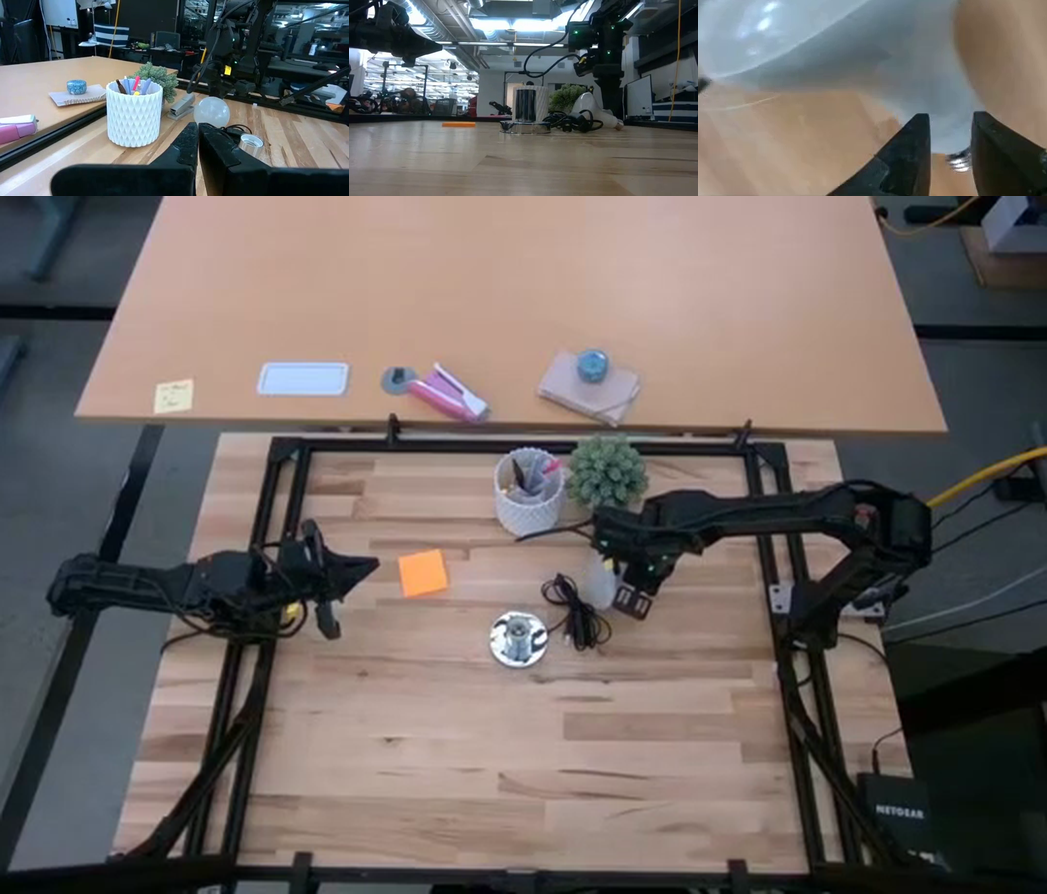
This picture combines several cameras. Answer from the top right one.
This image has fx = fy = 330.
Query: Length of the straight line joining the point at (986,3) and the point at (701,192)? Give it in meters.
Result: About 0.176 meters
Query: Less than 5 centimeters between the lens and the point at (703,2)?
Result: Nope
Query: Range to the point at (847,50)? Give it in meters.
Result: About 0.107 meters
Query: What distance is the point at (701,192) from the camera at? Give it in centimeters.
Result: About 19.0 centimeters
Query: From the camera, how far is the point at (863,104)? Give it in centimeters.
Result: About 16.5 centimeters
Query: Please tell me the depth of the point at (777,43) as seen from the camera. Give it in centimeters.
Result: About 9.8 centimeters
